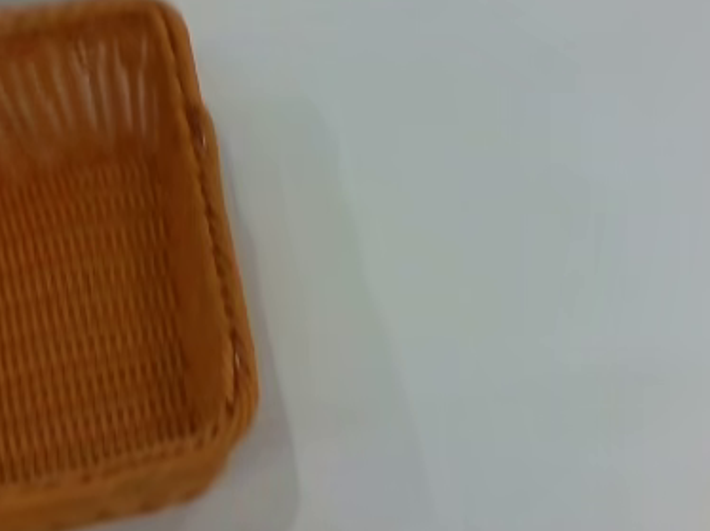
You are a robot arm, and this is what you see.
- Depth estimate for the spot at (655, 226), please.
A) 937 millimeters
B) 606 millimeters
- B) 606 millimeters
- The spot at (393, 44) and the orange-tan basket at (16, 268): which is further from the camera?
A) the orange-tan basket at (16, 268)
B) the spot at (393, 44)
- B) the spot at (393, 44)
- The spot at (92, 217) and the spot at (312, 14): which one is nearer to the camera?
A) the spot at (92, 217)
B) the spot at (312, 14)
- A) the spot at (92, 217)
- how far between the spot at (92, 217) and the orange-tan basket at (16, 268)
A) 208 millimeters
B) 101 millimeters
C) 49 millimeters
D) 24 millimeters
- C) 49 millimeters
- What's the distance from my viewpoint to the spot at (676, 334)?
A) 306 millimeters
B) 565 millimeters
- B) 565 millimeters
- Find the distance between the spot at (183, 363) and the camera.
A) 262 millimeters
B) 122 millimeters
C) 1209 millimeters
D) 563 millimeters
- D) 563 millimeters
